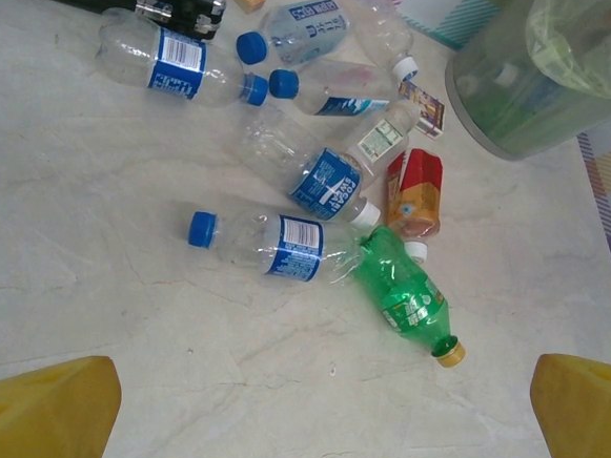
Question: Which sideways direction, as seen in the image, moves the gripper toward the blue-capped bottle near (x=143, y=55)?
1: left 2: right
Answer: 1: left

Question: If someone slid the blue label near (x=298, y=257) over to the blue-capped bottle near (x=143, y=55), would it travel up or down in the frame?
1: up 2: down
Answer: 1: up

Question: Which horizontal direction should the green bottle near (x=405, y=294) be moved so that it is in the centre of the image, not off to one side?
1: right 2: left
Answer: 2: left

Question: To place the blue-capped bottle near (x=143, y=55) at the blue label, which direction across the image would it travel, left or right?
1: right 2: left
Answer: 1: right

